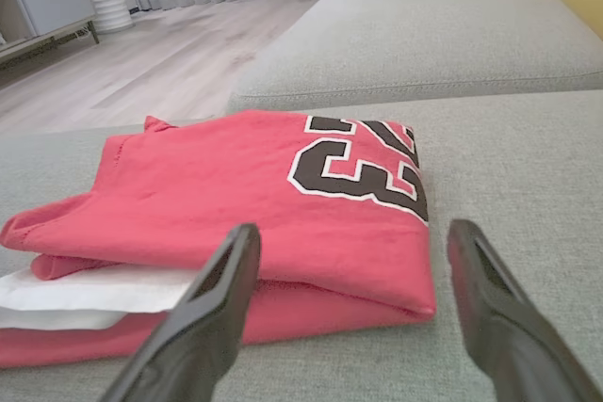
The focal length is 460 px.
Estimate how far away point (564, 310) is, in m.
0.197
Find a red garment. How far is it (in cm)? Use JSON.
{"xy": [302, 174], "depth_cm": 23.2}
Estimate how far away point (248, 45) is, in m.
2.306
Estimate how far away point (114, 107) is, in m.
1.732
